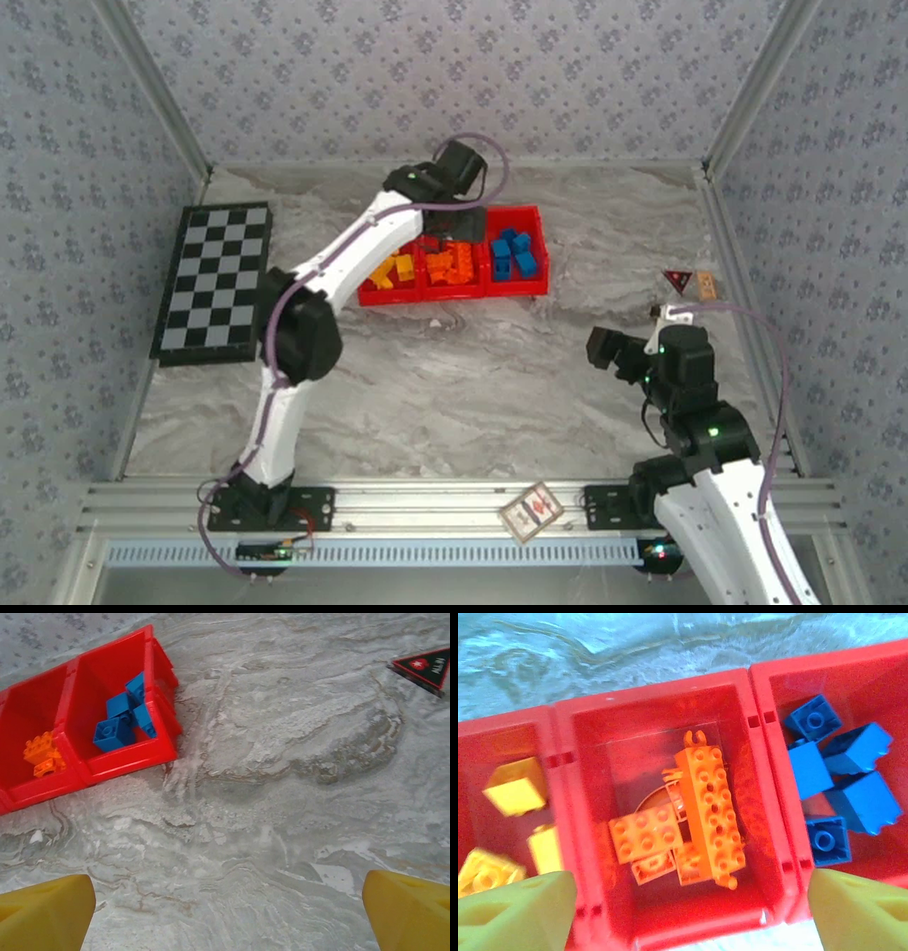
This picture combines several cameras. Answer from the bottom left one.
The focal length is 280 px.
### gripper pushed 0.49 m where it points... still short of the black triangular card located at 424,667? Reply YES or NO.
NO

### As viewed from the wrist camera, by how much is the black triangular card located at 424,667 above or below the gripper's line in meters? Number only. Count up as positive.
+0.059

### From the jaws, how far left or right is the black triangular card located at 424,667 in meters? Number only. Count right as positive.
+0.202

